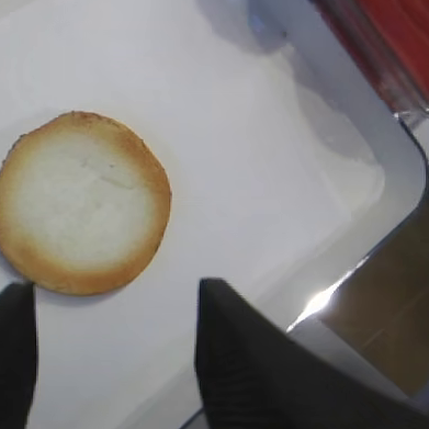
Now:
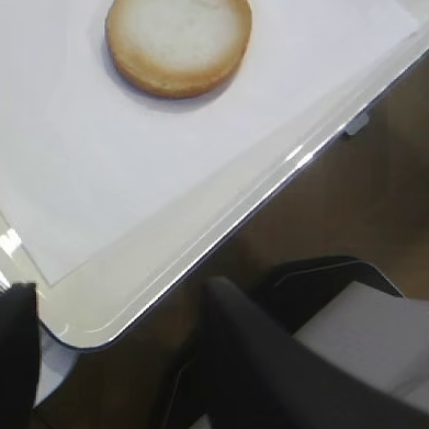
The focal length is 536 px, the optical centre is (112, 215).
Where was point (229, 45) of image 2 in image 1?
[142, 238]
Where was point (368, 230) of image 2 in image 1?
hidden
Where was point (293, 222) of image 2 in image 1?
hidden
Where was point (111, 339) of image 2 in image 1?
out of view
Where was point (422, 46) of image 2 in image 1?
[352, 247]
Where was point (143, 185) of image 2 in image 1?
hidden
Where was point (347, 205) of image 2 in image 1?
hidden
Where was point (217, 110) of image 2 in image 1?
[122, 304]
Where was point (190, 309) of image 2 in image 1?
hidden
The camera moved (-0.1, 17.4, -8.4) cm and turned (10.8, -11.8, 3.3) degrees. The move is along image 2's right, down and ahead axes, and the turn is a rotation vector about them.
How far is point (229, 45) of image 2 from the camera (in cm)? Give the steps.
Same point in image 1: (142, 238)
Lens distortion: small
Corrected for the turn = (142, 238) rotated by (-10.8, 11.8, -3.3) degrees = (263, 339)
Parallax in y = 339 − 45 = 294 px
Pixels from centre = 339 − 215 = 124 px
Depth = (focal length × move down − pixels from centre × move ahead) ÷ parallax = (536 × 17.4 − 124 × (-8.4)) ÷ 294 = (9326.4 − (-1041.6)) ÷ 294 = 10368 ÷ 294 = 35.3 cm
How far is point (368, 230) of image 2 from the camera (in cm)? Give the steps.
Same point in image 1: hidden, so can't triangulate
Estimated depth ≈ 116.3 cm
